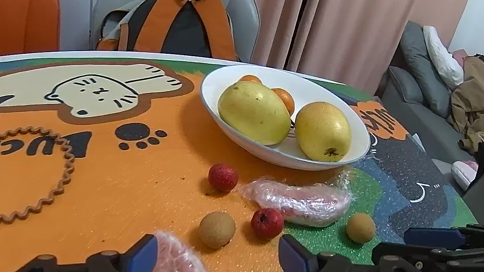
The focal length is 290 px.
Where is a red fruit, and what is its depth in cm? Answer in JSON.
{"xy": [266, 223], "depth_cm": 21.5}
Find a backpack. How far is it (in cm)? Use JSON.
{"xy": [162, 24], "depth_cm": 65.4}
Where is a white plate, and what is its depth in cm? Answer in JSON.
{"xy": [271, 154], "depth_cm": 25.7}
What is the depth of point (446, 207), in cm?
31.2
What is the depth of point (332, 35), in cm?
153.5
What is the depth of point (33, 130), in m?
0.26
